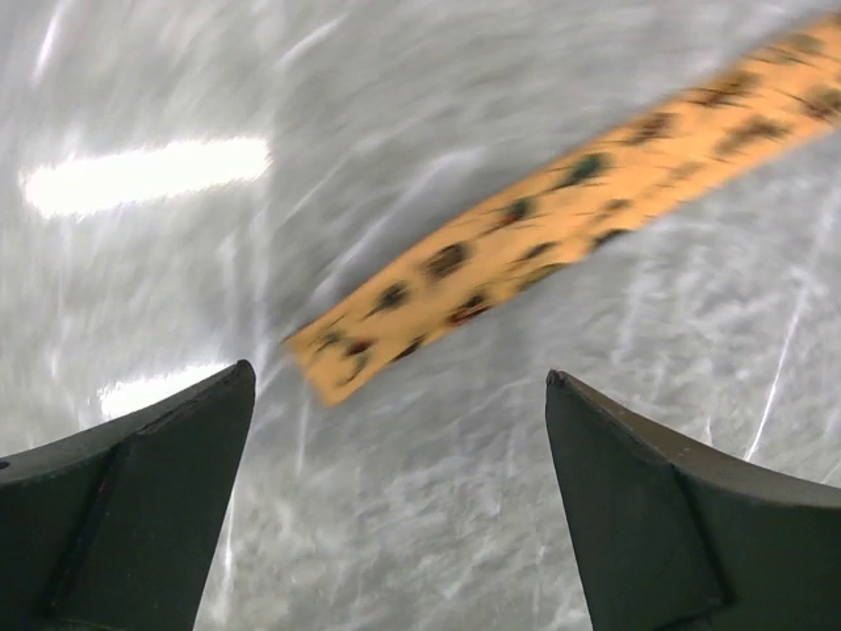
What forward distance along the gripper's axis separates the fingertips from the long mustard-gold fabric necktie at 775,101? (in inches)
Approximately 5.8 in

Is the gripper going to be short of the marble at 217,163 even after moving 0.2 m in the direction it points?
No

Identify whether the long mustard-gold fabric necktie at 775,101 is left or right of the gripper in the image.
Right

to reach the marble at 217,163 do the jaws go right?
No

